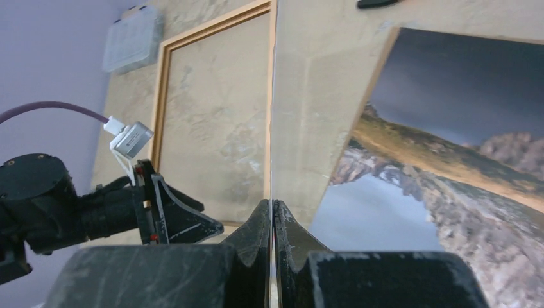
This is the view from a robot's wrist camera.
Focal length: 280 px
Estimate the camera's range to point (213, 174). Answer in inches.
About 21.1in
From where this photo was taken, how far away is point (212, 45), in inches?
About 23.6in
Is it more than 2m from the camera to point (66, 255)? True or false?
False
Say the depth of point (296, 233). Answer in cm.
About 9.4cm
